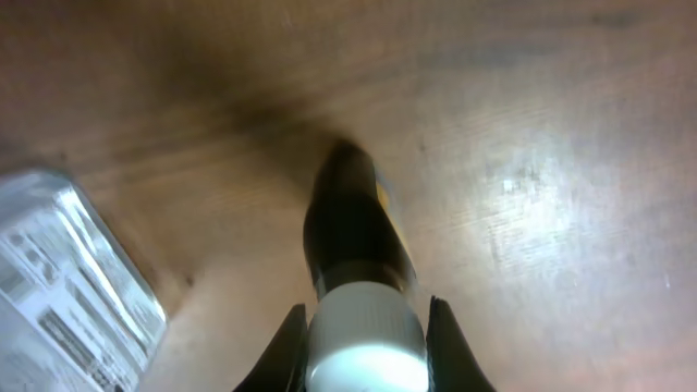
deeper object, the white cap at <367, 333> vs the surface at <139, 77>: the surface at <139, 77>
line length the surface at <244, 326> to the white cap at <367, 333>: 173 mm
viewer distance to the surface at <424, 237>: 196 mm
depth of the surface at <601, 229>: 197 mm
larger camera distance the surface at <673, 151> or the surface at <402, 58>: the surface at <673, 151>
